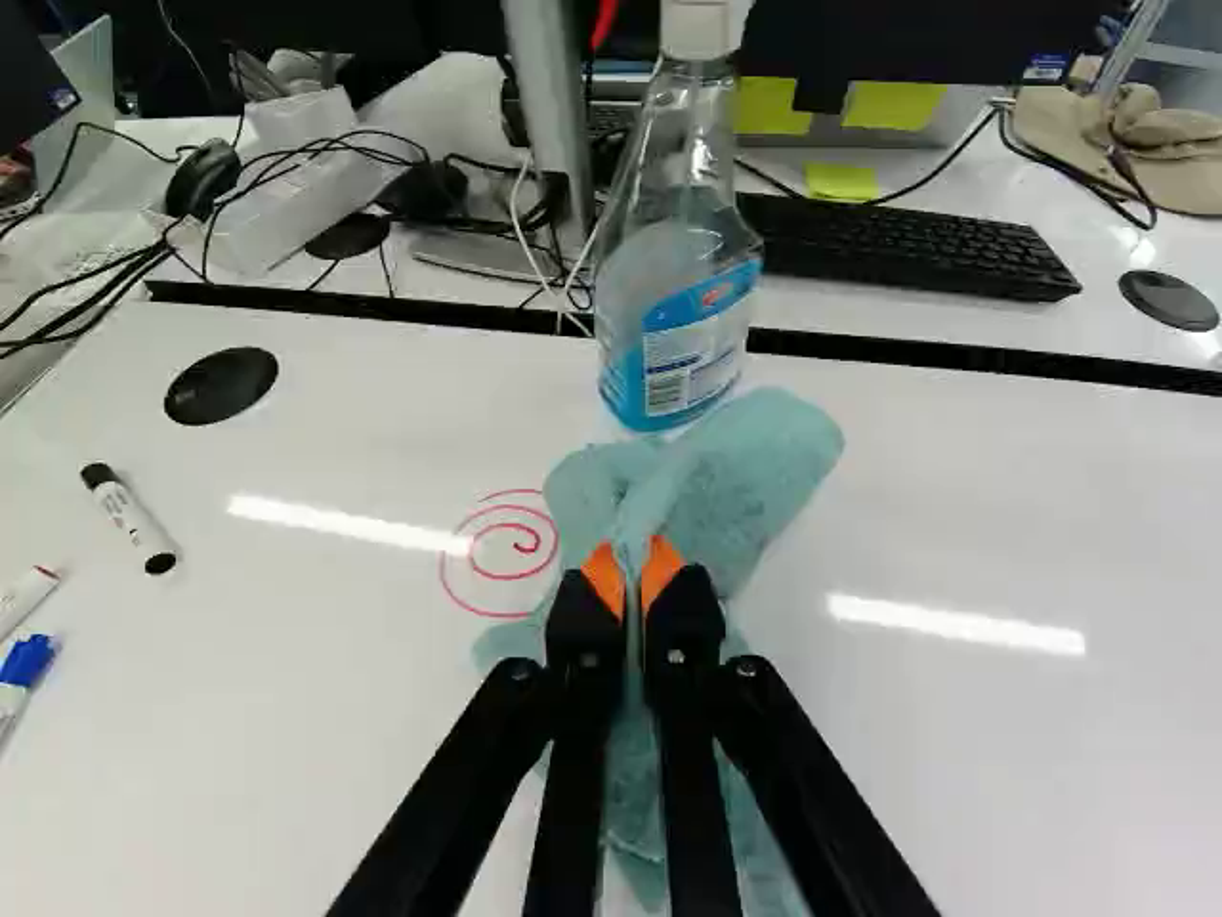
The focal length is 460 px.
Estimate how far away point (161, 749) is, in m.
0.224
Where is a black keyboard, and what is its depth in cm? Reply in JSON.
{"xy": [907, 245], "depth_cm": 40.7}
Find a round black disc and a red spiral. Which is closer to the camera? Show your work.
Round black disc: at (220, 386), depth ≈ 36.6 cm
Red spiral: at (506, 554), depth ≈ 28.4 cm
Depths: 28.4 < 36.6
Answer: red spiral
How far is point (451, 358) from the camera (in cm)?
38.2
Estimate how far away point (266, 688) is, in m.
0.240
